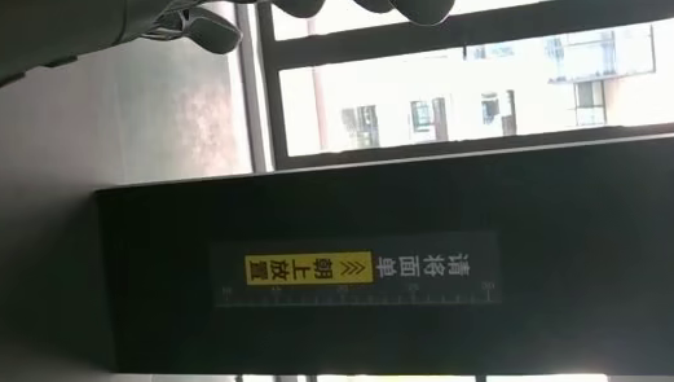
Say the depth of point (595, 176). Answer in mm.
330 mm, roughly.
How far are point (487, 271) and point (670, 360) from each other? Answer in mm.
I get 111 mm.
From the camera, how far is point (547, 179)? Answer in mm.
Maybe 334 mm.
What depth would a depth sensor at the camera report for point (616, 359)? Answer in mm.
About 338 mm from the camera.
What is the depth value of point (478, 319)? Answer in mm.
I'd say 348 mm.
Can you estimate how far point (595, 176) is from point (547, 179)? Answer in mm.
They're about 26 mm apart.
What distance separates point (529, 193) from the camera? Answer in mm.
336 mm or so.
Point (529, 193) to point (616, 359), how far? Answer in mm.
Straight line: 106 mm.
